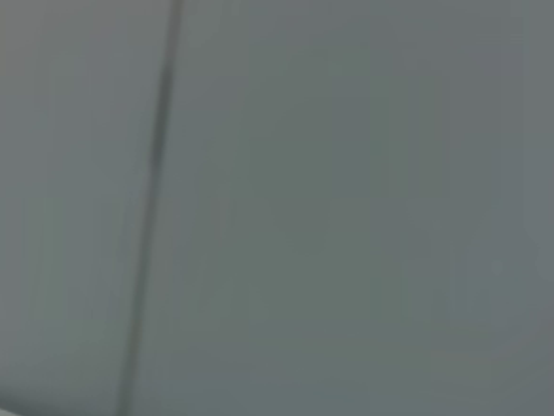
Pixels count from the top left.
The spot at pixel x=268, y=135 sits 56 cm from the camera.
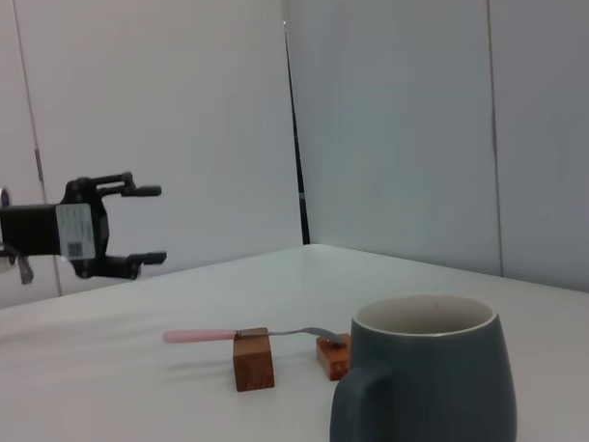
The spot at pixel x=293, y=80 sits 101 cm from the camera.
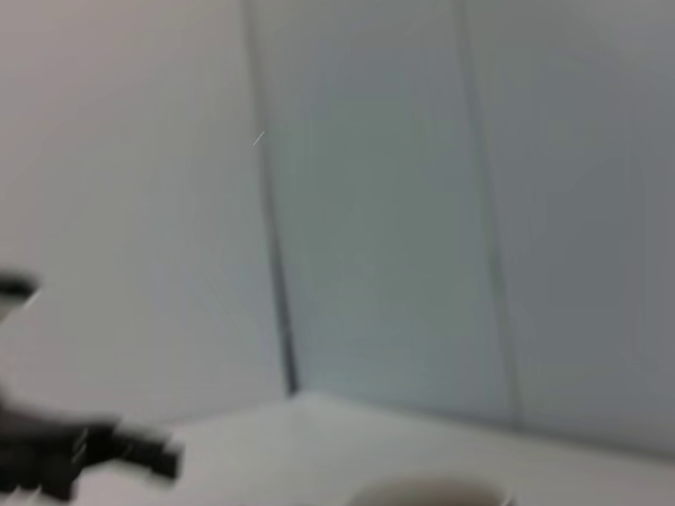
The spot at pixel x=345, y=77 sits 88 cm from the camera.
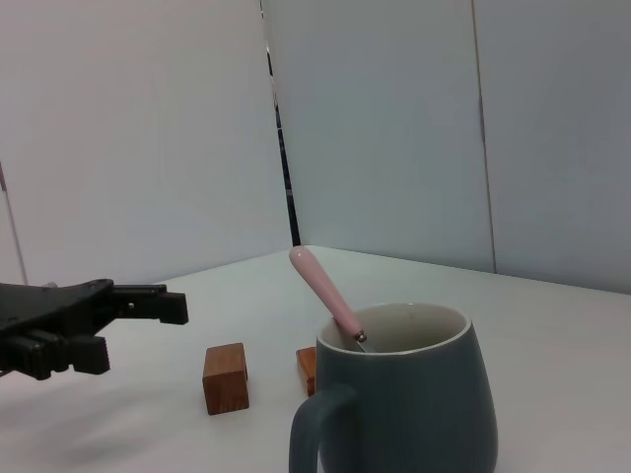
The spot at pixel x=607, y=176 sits 57 cm from the camera.
